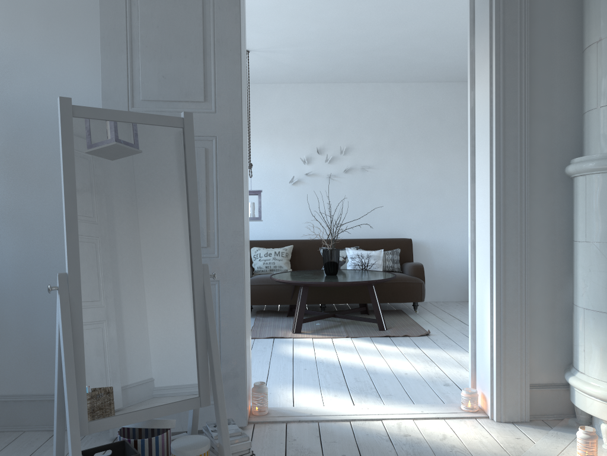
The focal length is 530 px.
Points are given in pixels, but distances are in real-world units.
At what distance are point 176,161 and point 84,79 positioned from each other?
1061 mm

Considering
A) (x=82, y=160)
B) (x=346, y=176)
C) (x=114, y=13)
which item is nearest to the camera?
(x=82, y=160)

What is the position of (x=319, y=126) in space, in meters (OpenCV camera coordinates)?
(0.20, -1.42, 6.69)

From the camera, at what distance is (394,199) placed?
6.74 m

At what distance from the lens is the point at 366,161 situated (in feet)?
22.0

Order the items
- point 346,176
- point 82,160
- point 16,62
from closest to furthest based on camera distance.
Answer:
point 82,160 < point 16,62 < point 346,176

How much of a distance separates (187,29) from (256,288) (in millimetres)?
3554

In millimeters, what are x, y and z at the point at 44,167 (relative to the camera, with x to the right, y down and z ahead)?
(-1333, -360, 2707)

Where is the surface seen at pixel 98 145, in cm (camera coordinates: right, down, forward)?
(-72, -33, 186)

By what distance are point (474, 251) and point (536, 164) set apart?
586 mm

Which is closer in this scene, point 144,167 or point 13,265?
point 144,167

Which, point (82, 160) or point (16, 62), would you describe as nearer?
point (82, 160)

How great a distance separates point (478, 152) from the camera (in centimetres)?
291

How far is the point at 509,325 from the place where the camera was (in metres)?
2.73

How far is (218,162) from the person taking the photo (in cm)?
262

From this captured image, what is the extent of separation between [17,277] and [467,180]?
5.48m

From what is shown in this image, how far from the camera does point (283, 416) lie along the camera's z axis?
111 inches

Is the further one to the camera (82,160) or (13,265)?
(13,265)

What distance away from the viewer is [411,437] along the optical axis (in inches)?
101

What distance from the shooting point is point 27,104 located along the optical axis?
2695 millimetres

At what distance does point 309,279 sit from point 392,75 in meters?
2.91

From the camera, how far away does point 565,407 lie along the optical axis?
2787 mm

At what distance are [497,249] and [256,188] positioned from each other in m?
4.34
